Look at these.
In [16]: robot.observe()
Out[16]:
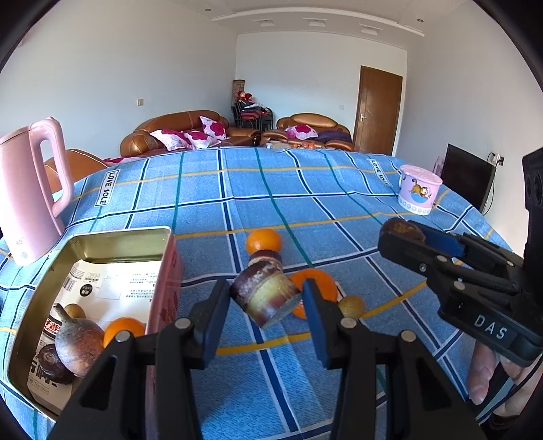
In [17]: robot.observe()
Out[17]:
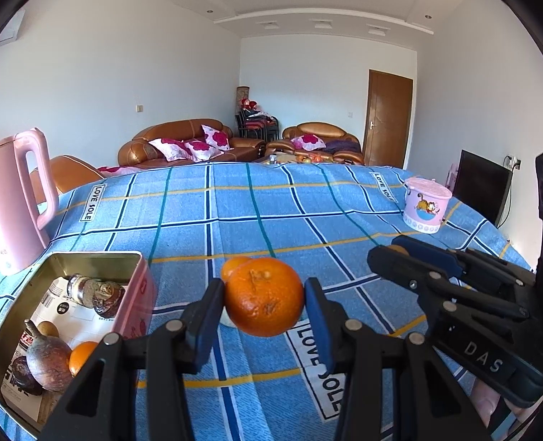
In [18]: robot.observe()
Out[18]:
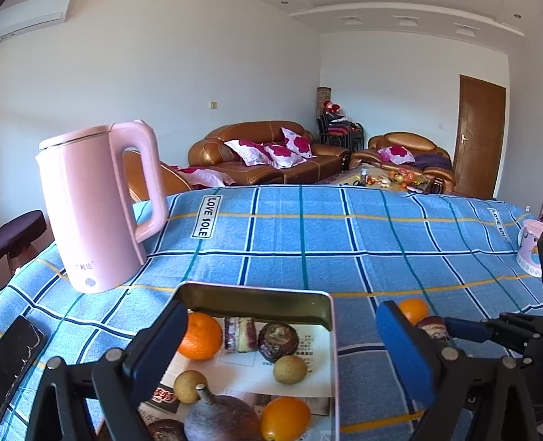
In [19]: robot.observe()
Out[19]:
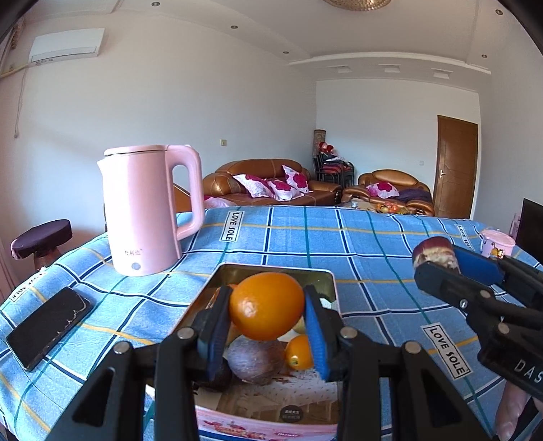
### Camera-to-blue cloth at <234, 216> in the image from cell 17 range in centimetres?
33.7 centimeters

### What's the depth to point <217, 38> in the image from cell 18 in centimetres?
222.0 centimeters

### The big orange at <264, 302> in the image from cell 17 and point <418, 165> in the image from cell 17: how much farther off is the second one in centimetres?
315.7 centimeters

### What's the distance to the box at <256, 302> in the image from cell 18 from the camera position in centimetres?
22.4 centimeters

